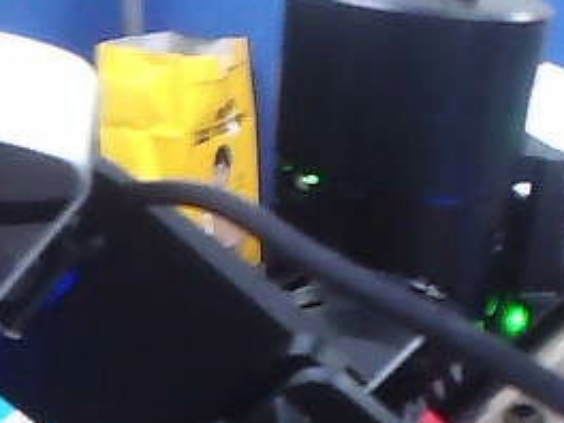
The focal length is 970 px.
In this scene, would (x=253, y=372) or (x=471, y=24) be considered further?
(x=471, y=24)

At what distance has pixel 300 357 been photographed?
15.1 centimetres

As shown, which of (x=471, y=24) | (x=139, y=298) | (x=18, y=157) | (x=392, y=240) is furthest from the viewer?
(x=392, y=240)

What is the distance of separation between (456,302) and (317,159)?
0.05 metres

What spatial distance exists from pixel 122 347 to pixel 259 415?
0.100 feet

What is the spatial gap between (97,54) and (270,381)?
28.65 inches

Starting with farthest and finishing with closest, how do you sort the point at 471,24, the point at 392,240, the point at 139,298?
the point at 392,240
the point at 471,24
the point at 139,298

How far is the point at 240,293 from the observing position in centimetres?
15.3

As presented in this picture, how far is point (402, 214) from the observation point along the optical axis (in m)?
0.22

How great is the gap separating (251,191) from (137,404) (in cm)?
79.7

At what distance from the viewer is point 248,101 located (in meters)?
0.92

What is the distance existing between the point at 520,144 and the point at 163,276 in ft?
0.35

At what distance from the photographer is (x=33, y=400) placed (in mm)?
170

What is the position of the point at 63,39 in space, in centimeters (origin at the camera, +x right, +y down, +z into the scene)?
(-19.0, -14.9, 87.6)

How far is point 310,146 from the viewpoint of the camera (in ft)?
0.75

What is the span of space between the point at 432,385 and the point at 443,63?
3.17 inches

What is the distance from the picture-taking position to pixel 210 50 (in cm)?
89.6

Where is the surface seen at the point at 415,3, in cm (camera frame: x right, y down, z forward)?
(2.9, -4.5, 21.1)

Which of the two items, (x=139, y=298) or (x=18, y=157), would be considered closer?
(x=18, y=157)

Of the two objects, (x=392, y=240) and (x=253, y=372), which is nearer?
(x=253, y=372)

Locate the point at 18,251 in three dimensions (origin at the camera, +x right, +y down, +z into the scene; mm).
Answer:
(-38, 6, 144)

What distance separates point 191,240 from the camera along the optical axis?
15.3 centimetres

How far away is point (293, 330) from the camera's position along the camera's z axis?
0.506ft
